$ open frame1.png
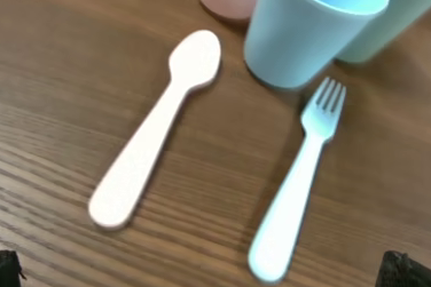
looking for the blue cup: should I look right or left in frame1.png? Right.
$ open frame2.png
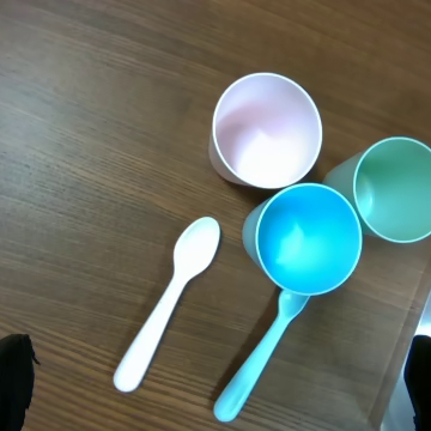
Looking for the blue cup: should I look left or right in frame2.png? Right.
